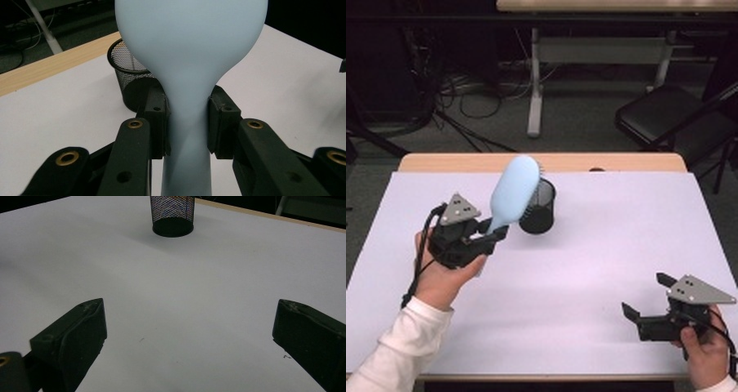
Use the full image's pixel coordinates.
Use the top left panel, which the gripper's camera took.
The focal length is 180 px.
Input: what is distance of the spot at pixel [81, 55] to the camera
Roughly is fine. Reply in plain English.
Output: Along the camera's viewing axis, the spot at pixel [81, 55] is 42 centimetres out.
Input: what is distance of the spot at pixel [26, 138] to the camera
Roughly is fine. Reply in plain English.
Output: Along the camera's viewing axis, the spot at pixel [26, 138] is 27 centimetres out.
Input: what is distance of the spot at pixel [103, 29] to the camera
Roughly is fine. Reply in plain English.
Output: Along the camera's viewing axis, the spot at pixel [103, 29] is 159 centimetres out.
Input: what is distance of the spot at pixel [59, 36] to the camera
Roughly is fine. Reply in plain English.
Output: Along the camera's viewing axis, the spot at pixel [59, 36] is 151 centimetres out.
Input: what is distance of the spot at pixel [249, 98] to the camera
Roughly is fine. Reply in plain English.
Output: Along the camera's viewing axis, the spot at pixel [249, 98] is 33 centimetres out.
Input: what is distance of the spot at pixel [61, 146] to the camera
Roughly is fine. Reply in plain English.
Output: Along the camera's viewing axis, the spot at pixel [61, 146] is 26 centimetres out.
